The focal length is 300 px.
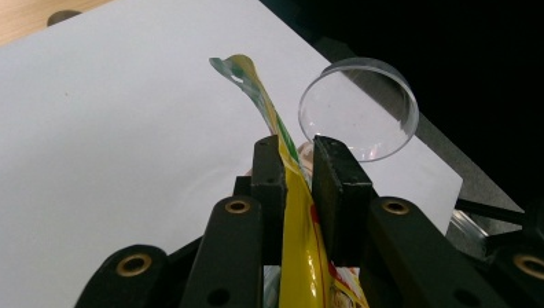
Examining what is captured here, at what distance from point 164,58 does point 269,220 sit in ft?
1.047

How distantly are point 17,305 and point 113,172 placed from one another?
117 millimetres

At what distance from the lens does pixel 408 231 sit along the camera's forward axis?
6.6 centimetres

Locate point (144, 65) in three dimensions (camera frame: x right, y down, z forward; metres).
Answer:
(-0.142, -0.099, 0.332)

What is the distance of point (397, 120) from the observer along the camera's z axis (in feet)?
0.672

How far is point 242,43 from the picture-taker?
0.400 m

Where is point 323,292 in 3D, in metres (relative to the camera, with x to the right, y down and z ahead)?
(0.013, 0.036, 0.077)

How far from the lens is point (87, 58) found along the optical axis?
1.016ft

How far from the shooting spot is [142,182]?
0.913 ft

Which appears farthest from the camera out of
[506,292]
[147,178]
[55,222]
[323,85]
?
[147,178]

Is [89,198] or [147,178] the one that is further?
[147,178]

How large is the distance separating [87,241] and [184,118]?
0.148m

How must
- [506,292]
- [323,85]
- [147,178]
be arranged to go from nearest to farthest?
[506,292], [323,85], [147,178]

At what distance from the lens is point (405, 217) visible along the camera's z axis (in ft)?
0.232

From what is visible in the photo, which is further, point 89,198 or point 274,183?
point 89,198

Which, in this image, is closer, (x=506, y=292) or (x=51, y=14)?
(x=506, y=292)

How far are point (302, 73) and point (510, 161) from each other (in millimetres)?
1238

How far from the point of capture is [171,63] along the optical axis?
345 millimetres

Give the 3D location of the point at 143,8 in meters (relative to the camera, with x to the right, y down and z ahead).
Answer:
(-0.158, -0.178, 0.364)

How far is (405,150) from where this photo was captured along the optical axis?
427mm

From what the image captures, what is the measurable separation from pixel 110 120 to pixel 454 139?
1372 mm

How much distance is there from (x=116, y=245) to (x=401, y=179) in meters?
0.345

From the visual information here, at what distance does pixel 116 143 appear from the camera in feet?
0.931
